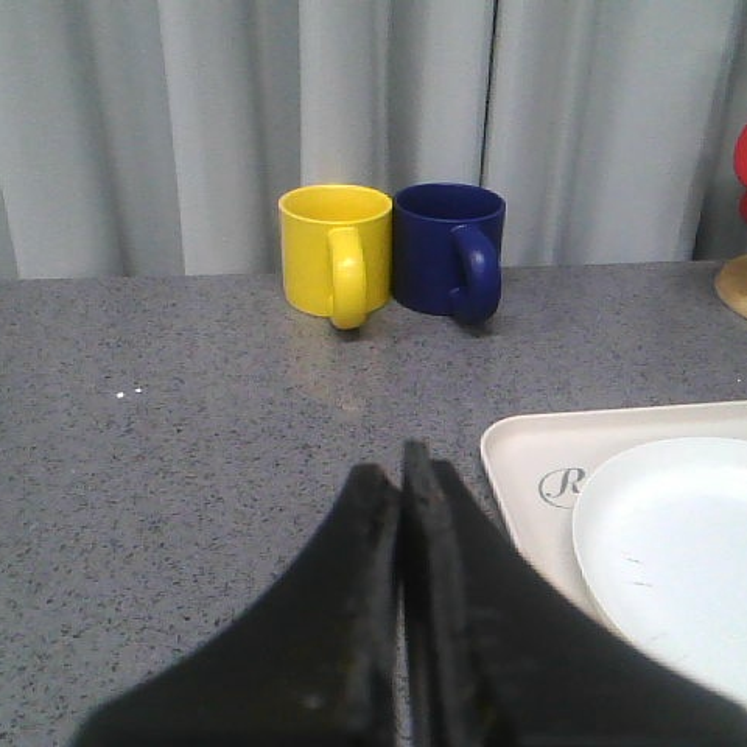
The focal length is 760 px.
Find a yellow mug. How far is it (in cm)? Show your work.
Position in the image: (332, 224)
Opposite edges: (282, 256), (389, 256)
Span in the image = 389 - 282 = 107 px
Real span ≈ 8.4 cm
Distance = focal length · real span / span in the image = 760 · 8.4 / 107 = 59.7 cm
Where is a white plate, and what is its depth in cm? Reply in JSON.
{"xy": [736, 559], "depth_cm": 38.0}
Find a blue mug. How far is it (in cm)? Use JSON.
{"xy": [447, 224], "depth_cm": 56.6}
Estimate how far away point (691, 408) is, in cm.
47.9
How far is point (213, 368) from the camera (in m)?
0.531
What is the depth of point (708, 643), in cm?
33.6
